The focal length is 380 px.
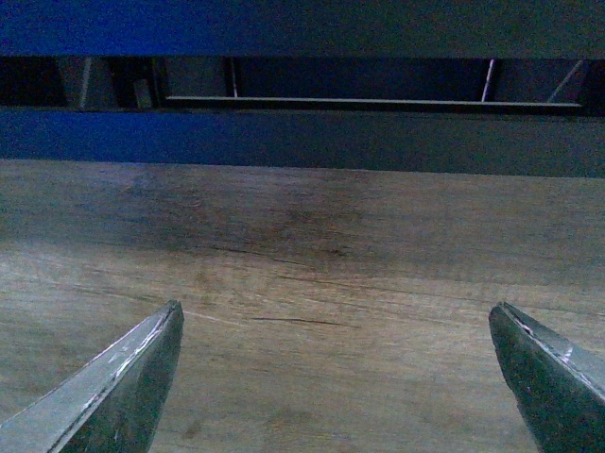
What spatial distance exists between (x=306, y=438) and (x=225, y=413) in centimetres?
6.6

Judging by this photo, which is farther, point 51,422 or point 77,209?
point 77,209

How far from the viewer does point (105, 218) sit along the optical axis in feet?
0.862

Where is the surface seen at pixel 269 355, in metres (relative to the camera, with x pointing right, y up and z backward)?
(-0.024, -0.091, -0.274)

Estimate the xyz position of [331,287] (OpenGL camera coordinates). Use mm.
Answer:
(19, -38, -256)

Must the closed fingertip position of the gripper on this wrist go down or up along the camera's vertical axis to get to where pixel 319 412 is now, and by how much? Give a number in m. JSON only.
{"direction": "down", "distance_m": 0.117}

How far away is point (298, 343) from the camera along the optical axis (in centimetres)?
26.9

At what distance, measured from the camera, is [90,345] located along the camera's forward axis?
27.6cm

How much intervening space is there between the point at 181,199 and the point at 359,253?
0.413ft

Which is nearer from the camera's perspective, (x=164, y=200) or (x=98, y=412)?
(x=98, y=412)

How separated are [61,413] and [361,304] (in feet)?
0.695

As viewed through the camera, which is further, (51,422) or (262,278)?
(262,278)

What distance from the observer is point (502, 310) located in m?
0.096

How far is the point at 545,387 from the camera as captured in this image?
80mm

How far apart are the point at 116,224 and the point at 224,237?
0.257 ft

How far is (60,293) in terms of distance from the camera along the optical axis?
0.896 ft

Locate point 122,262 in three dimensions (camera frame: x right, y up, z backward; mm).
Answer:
(-127, -22, -264)

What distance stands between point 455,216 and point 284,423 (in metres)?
0.201

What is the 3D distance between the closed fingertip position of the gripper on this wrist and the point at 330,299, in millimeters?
160

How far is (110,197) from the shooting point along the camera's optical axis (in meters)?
0.262

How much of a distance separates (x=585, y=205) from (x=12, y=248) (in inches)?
15.56

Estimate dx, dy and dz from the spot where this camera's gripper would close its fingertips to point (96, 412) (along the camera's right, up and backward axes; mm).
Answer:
(-43, -9, 36)

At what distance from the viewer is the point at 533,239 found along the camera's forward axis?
0.781ft

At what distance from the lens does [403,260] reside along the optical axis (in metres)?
0.247

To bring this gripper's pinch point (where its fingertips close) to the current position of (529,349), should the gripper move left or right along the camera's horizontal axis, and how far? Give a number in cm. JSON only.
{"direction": "right", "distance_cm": 4.3}
